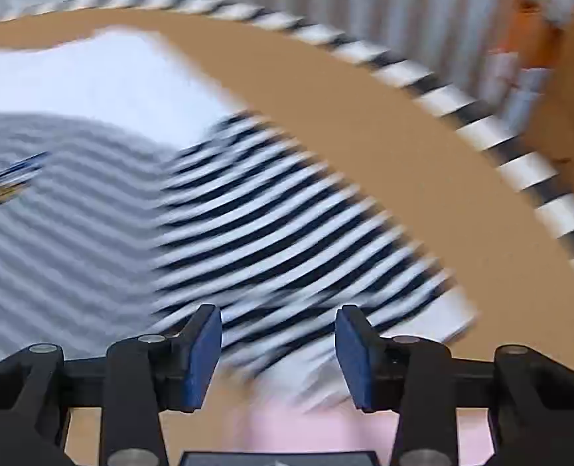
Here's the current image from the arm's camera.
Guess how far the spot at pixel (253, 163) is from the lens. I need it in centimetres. 30.0 cm
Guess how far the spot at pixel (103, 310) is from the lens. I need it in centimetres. 23.3 cm
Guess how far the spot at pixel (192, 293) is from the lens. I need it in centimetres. 24.2 cm
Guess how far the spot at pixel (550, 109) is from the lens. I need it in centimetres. 84.5 cm
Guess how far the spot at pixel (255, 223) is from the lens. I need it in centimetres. 27.1 cm
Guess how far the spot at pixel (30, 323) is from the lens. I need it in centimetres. 22.5 cm
